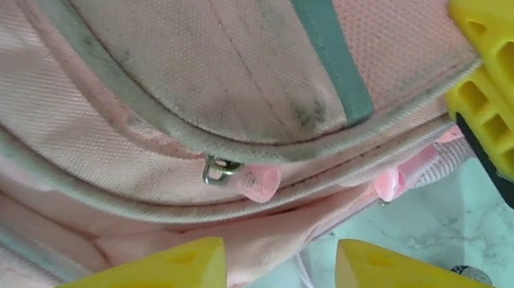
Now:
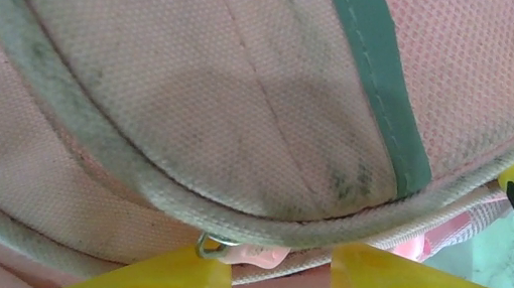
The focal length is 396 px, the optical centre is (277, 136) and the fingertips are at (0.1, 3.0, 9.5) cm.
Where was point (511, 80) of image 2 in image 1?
[439, 28]
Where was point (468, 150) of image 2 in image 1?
[403, 86]
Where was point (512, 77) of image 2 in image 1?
[440, 25]
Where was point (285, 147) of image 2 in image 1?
[259, 93]
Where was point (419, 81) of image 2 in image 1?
[362, 36]
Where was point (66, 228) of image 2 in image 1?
[105, 177]
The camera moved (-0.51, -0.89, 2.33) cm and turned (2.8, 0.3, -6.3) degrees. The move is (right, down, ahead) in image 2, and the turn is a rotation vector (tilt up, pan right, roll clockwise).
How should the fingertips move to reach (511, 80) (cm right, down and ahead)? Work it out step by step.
Same point in image 1: (439, 28)
Lens distortion: small
With the camera's turn undone = (439, 28) rotated by (-2.8, -0.3, 6.3) degrees = (445, 67)
Disparity in x = 445 - 511 = -66 px
Pixels from centre = 445 - 277 = 168 px
Depth = (focal length * move right - pixels from centre * move ahead) / disparity = (396 * (-0.51) - 168 * 2.33) / (-66) = (-201.96 - 391.44) / (-66) = -593.4 / (-66) = 9.0 cm
Right of the camera = (x - centre x) * depth / focal length = (511 - 277) * 9.0 / 396 = 5.3 cm
Down from the camera = (y - centre y) * depth / focal length = (80 - 136) * 9.0 / 396 = -1.3 cm
Offset = (right, down, depth) - fingertips = (5.3, -1.3, 9.0) - (0.1, 3.0, 9.5) = (5.2, -4.3, -0.5) cm
Between the fingers? no
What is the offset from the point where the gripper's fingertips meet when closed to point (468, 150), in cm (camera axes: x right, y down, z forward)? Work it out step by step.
Same point in image 1: (403, 86)
Lens distortion: small
With the camera's turn undone = (403, 86) rotated by (-2.8, -0.3, 6.3) degrees = (404, 119)
Disparity in x = 404 - 468 = -64 px
Pixels from centre = 404 - 277 = 127 px
Depth = (focal length * move right - pixels from centre * move ahead) / disparity = (396 * (-0.51) - 127 * 2.33) / (-64) = (-201.96 - 295.91) / (-64) = -497.87 / (-64) = 7.8 cm
Right of the camera = (x - centre x) * depth / focal length = (468 - 277) * 7.8 / 396 = 3.8 cm
Down from the camera = (y - centre y) * depth / focal length = (150 - 136) * 7.8 / 396 = 0.3 cm
Offset = (right, down, depth) - fingertips = (3.8, 0.3, 7.8) - (0.1, 3.0, 9.5) = (3.7, -2.7, -1.7) cm
Between the fingers? no
